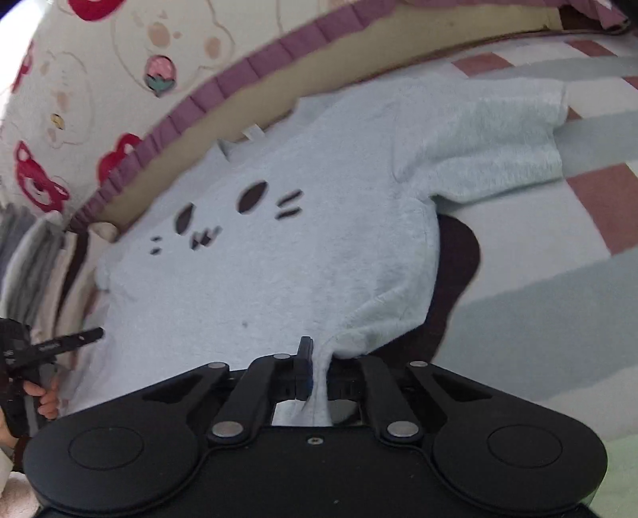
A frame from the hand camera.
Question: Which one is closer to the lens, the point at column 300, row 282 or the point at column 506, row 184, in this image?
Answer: point at column 506, row 184

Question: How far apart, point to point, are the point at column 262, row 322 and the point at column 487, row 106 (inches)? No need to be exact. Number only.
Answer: 10

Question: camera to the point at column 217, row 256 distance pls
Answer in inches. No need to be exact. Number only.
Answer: 12

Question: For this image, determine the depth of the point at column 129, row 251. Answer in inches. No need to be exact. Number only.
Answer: 18

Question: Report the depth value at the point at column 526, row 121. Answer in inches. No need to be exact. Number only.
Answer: 6

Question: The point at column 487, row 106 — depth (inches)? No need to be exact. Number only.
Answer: 7

